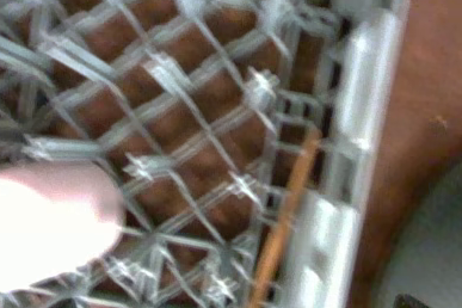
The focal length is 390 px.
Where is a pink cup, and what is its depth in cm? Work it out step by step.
Position in the image: (24, 221)
Opposite edges: (13, 165), (39, 282)
Size in the image = √((39 − 13)² + (282 − 165)²) = 120 px
Physical size ≈ 6.0 cm
Distance = focal length × physical size / size in the image = 390 × 6.0 / 120 = 19.5 cm
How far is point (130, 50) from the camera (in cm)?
27.4
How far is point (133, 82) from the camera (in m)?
0.277
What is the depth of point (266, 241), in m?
0.282
